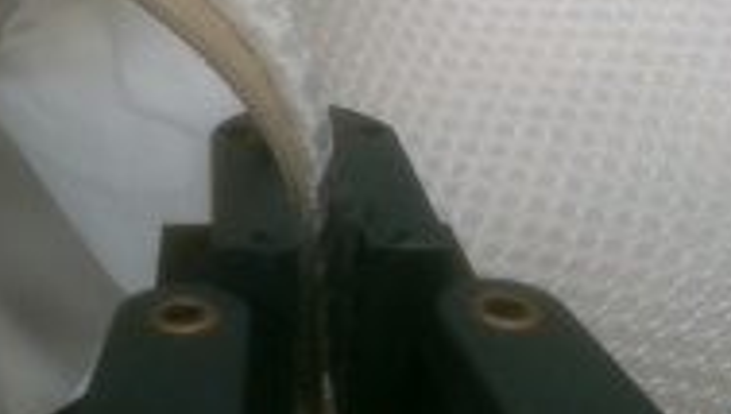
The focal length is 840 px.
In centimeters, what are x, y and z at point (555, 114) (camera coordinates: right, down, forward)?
(3.3, -1.7, 15.5)

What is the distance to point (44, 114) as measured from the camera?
172 mm

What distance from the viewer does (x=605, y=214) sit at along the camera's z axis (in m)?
0.146

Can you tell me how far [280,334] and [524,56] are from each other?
100mm

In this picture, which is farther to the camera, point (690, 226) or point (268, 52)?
point (690, 226)

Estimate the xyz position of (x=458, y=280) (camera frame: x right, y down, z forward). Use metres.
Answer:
(0.008, 0.006, 0.080)

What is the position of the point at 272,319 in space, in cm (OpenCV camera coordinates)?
(-0.9, 1.0, 8.0)

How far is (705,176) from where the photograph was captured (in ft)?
0.499

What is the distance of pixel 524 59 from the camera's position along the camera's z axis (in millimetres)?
163

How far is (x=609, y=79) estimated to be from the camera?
16.2cm

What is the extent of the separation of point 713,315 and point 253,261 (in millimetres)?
91

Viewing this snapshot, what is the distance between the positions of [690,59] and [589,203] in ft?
0.137

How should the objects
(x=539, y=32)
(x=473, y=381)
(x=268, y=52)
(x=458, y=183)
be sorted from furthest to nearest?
(x=539, y=32) → (x=458, y=183) → (x=268, y=52) → (x=473, y=381)

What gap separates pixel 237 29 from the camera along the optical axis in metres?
0.095

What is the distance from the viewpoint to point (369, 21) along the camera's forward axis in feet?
0.527

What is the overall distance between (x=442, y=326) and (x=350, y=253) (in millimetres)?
13

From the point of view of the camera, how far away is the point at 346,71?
5.99 inches

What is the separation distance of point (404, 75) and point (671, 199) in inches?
1.91

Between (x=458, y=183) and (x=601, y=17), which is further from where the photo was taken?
(x=601, y=17)

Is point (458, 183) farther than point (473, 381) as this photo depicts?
Yes

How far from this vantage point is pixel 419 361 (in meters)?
0.081

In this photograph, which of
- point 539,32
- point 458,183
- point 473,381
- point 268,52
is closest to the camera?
point 473,381
